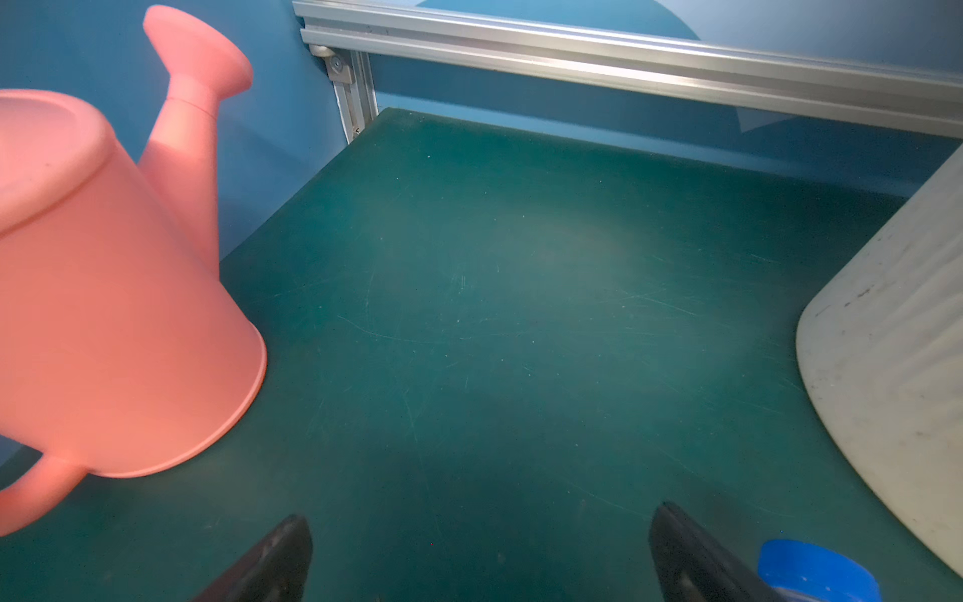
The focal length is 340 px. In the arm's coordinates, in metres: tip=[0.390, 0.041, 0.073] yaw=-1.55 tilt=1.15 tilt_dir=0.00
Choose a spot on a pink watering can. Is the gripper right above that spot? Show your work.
Pink watering can: pixel (135, 358)
Going straight down, the gripper lands at: (464, 562)
Gap right in the image ≈ -0.120 m
Gap up in the image ≈ 0.051 m
Image right, in the arm's axes = (cos(yaw), sin(yaw)) = (cos(-1.55), sin(-1.55)) = (0.021, -1.000)
Image up, in the arm's axes = (-sin(yaw), cos(yaw)) = (1.000, 0.021)
Move = gap right × image right + gap up × image up = -0.120 × (0.021, -1.000) + 0.051 × (1.000, 0.021) = (0.048, 0.121) m
New position = tip + move = (0.390, 0.041) + (0.048, 0.121) = (0.438, 0.162) m
Length of the move = √(0.048² + 0.121²) = 0.130 m
Lined up (within 0.02 m)? 0.130 ≥ 0.02, so no
